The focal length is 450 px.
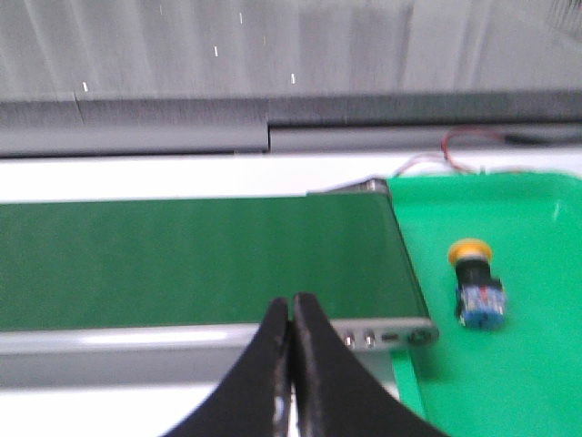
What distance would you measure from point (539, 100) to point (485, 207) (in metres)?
0.17

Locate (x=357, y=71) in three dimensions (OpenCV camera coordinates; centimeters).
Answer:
(9.3, -18.1, 59.7)

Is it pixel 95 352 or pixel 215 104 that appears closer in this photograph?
pixel 95 352

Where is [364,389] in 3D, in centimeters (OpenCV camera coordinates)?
(1.2, 2.9, 7.2)

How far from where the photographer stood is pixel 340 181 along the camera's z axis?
22.15 inches

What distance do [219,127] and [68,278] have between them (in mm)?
298

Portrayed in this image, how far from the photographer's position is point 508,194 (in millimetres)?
507

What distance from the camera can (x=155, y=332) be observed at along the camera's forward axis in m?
0.30

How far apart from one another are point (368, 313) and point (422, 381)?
0.08 m

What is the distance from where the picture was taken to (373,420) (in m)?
0.06

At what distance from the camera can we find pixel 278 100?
0.54 meters

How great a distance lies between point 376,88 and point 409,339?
0.34 metres

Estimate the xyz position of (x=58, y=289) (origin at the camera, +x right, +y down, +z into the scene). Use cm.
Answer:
(-16.8, 6.0, 33.1)

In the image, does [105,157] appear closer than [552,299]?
No

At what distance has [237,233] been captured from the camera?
14.92 inches

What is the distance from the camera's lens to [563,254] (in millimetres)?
441

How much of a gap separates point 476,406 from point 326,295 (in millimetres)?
133

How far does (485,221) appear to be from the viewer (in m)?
0.48

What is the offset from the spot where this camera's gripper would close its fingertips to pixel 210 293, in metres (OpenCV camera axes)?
(-0.060, 0.030, 0.210)

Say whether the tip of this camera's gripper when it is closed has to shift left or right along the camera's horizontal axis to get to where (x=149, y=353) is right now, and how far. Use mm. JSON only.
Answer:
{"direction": "left", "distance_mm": 101}

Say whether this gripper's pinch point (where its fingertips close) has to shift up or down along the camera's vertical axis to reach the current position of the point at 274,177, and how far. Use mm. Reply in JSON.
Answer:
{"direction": "up", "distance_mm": 70}

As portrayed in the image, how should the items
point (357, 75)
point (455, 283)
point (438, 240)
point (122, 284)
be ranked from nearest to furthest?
point (122, 284)
point (455, 283)
point (438, 240)
point (357, 75)

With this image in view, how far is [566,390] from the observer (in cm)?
33.0

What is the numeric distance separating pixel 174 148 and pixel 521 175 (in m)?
0.43

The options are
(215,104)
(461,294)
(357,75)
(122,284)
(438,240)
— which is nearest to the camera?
(122,284)

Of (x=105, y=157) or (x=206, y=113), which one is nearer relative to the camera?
(x=206, y=113)

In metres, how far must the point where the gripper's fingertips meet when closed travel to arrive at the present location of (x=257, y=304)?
0.21
